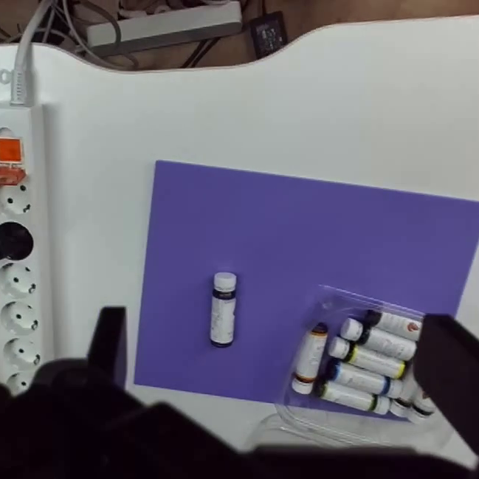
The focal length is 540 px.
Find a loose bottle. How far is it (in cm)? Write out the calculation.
Location: (222, 318)
Opposite edges: (221, 346), (225, 272)
Size in pixels = √((225 − 221)² + (346 − 272)²) = 74 px
True size ≈ 8.0 cm
Distance from the camera = focal length × true size ÷ size in pixels = 540 × 8.0 ÷ 74 = 58.4 cm
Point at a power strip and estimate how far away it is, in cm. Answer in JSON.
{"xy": [21, 299], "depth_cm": 55.2}
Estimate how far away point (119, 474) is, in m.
0.10
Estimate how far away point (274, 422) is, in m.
0.62
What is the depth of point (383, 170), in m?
0.52
